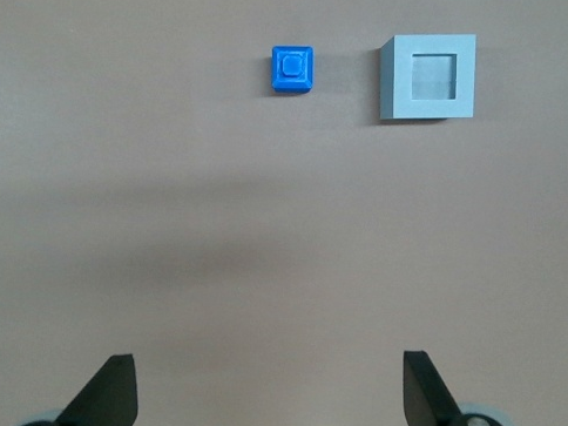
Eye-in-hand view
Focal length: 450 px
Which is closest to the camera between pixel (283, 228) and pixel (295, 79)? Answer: Pixel (295, 79)
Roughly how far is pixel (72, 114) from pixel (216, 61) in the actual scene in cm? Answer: 19 cm
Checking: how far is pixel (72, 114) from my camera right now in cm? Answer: 58 cm
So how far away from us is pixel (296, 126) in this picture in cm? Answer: 57 cm
